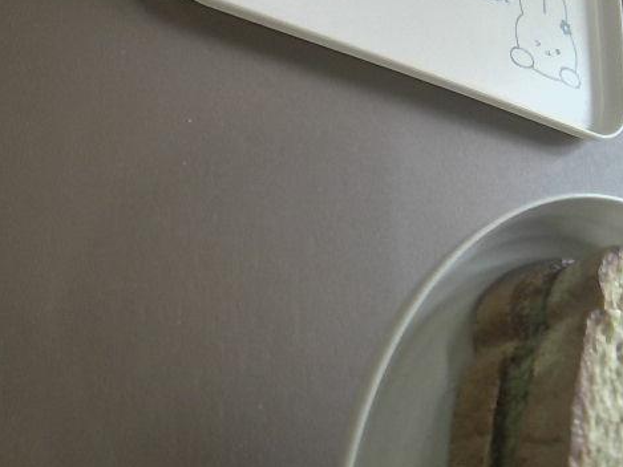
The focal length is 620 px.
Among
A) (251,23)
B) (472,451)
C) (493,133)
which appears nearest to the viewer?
(472,451)

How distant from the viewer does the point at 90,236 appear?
223mm

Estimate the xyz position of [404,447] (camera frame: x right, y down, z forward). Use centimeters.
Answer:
(2.7, 6.2, 18.1)

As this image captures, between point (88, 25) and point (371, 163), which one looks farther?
point (371, 163)

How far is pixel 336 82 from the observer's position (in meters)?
0.291

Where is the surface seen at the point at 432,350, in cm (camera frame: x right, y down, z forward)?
(3.7, 3.6, 19.1)

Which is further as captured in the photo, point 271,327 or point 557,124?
point 557,124

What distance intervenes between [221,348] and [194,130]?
88mm

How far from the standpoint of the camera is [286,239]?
26.4 centimetres

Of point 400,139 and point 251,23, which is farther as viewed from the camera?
point 400,139

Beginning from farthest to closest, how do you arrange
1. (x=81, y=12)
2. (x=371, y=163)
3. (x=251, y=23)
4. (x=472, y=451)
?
(x=371, y=163), (x=251, y=23), (x=81, y=12), (x=472, y=451)

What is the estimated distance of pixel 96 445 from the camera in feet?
0.698

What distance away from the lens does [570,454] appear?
0.473 feet

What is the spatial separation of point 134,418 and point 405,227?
150mm

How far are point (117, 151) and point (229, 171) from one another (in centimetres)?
4.6

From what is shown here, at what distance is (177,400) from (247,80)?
0.136 m

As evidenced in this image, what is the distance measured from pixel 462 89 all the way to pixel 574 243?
124 mm

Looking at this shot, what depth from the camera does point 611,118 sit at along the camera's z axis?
0.386 metres

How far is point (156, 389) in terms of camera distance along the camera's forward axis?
0.226 meters

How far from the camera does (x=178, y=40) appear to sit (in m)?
0.253

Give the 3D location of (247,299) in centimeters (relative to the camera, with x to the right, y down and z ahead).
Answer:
(-2.6, 2.7, 25.0)

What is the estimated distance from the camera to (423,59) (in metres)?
0.321

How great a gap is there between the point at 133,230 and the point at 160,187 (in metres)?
0.020
